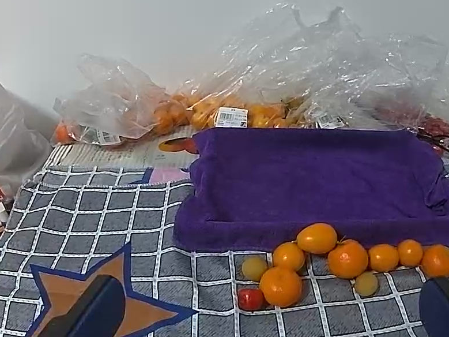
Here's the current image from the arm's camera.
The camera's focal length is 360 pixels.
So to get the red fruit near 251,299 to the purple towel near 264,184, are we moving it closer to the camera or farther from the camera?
farther
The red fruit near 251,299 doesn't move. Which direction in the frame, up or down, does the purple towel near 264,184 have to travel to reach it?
down
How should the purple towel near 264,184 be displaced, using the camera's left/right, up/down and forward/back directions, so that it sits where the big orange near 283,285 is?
2.1 cm to the right, 9.4 cm down, 15.6 cm back
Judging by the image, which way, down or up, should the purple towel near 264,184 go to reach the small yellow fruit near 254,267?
down
